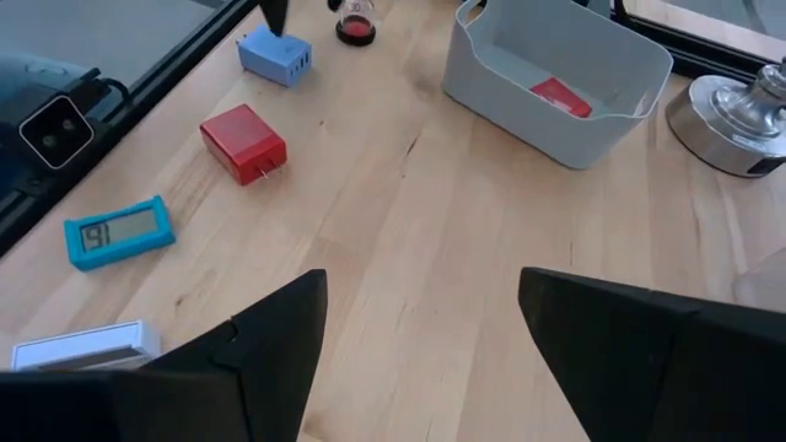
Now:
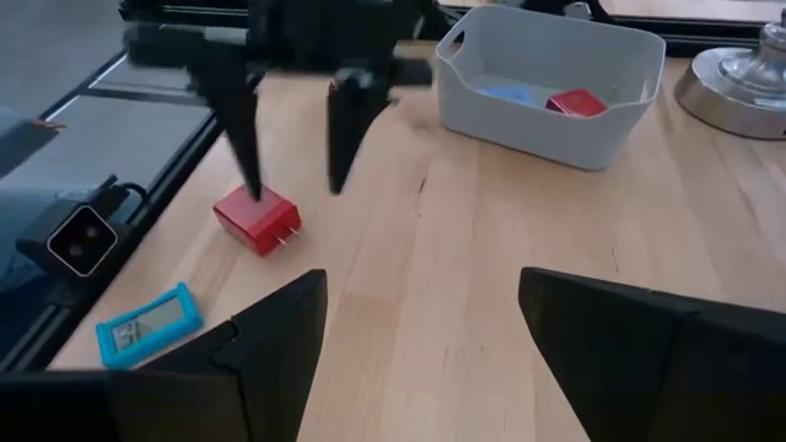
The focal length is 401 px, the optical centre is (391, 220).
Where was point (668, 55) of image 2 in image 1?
[671, 73]
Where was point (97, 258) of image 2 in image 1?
[70, 152]
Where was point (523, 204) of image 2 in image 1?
[503, 186]
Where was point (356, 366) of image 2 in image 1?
hidden
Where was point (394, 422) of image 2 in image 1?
[345, 363]
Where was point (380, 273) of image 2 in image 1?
[355, 224]
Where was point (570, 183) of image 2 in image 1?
[550, 176]
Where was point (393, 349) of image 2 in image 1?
[355, 298]
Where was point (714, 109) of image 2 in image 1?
[695, 135]
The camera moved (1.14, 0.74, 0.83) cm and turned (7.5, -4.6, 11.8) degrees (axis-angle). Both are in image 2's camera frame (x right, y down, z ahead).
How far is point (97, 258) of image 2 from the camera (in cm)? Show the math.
Same point in image 1: (70, 152)
Lens distortion: small
With the camera's turn undone = (70, 152) rotated by (-7.5, 4.6, -11.8) degrees = (119, 267)
Parallax in x = 119 - 97 = 22 px
Pixels from centre = 119 - 391 = -272 px
Depth = (focal length × move right - pixels from centre × move ahead) / parallax = (401 × 1.14 - (-272) × 0.83) / 22 = (457.14 - (-225.76)) / 22 = 682.9 / 22 = 31.0 cm
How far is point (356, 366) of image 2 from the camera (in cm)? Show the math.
Same point in image 1: hidden, so can't triangulate
Depth ≈ 26.9 cm
